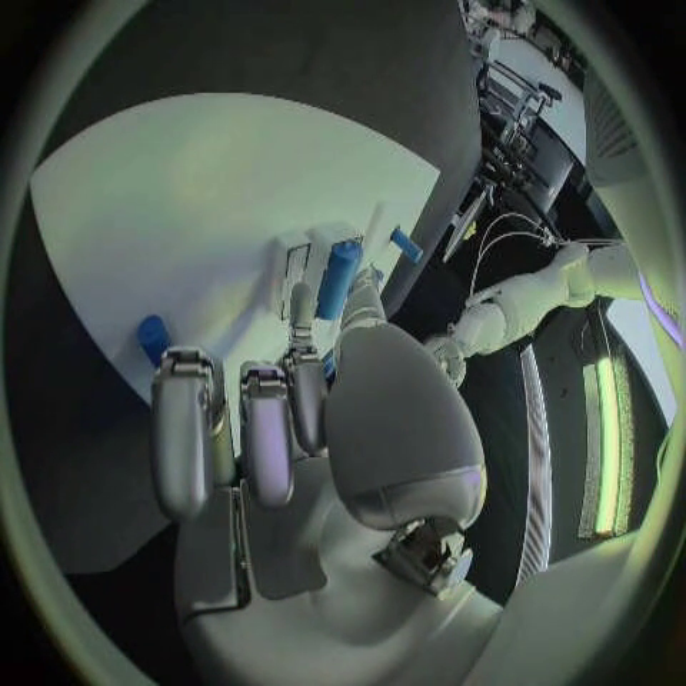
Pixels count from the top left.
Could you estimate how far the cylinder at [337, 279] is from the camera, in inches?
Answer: about 5.7 inches
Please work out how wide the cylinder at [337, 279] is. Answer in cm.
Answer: about 2.1 centimeters
